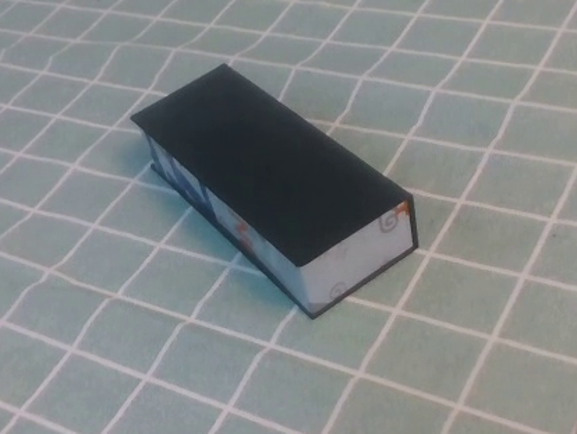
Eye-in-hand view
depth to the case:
43 cm
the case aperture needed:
8 cm
